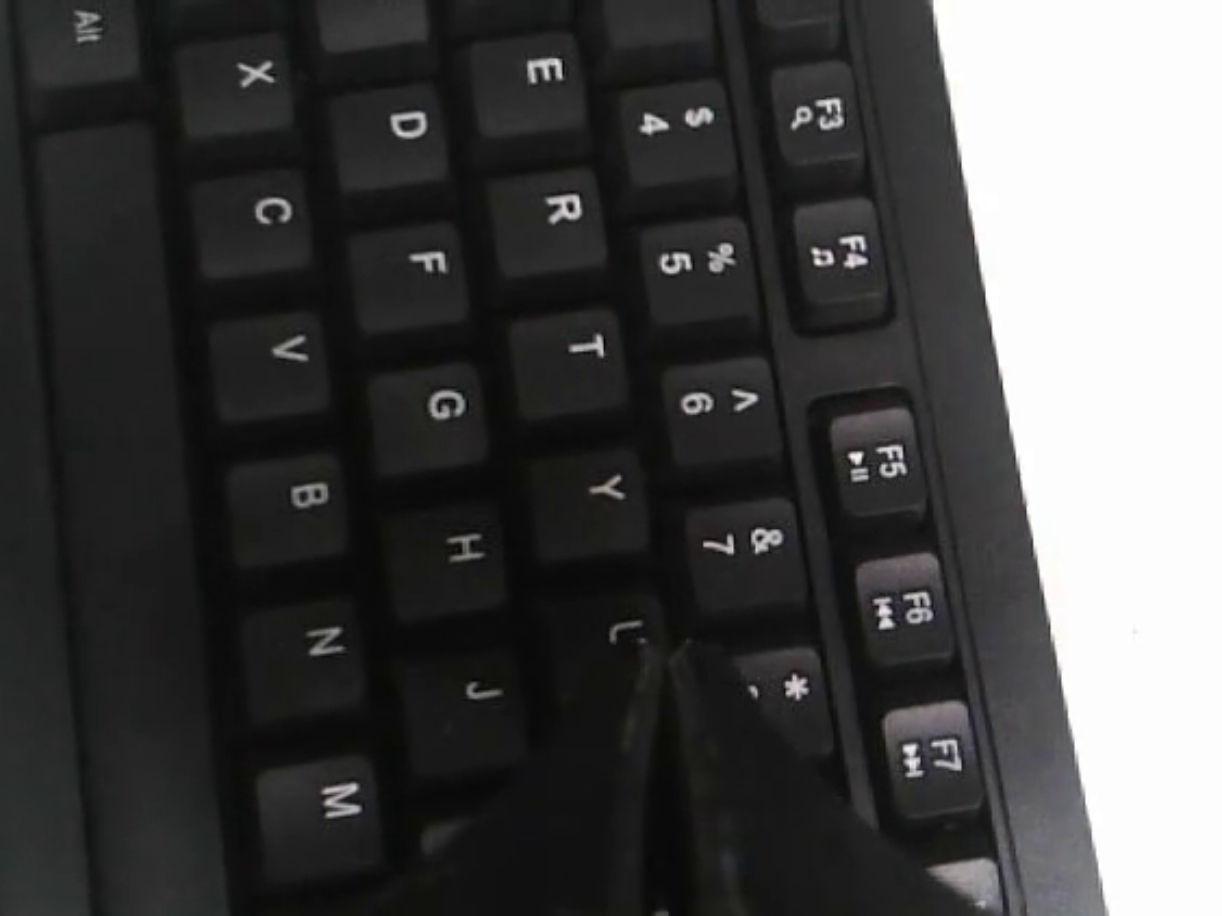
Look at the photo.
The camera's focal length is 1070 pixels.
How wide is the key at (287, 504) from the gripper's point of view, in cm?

roughly 1.4 cm

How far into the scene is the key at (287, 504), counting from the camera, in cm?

roughly 13.4 cm

